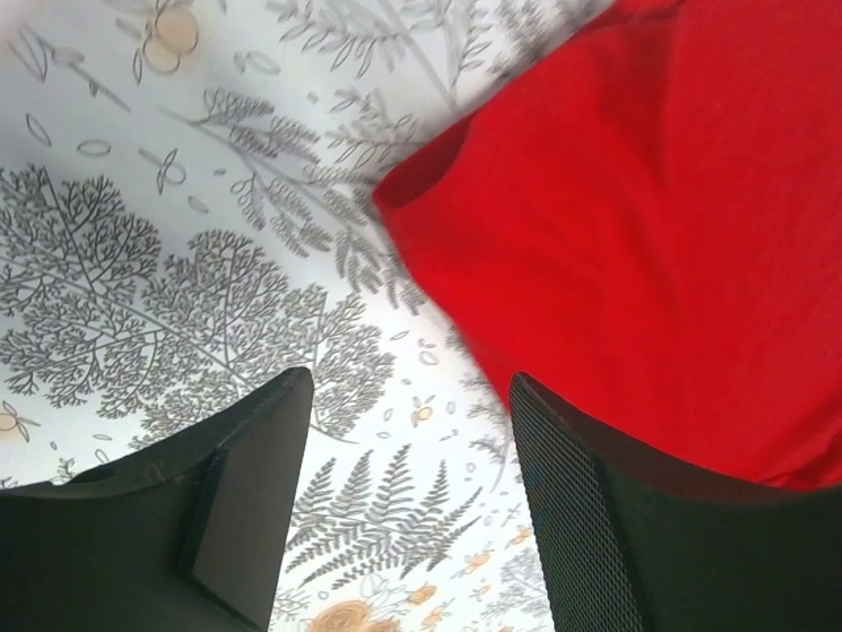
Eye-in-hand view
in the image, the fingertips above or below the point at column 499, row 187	below
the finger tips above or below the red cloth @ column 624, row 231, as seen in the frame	below
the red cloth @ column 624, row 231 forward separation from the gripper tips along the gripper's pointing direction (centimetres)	9.8
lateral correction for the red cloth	right
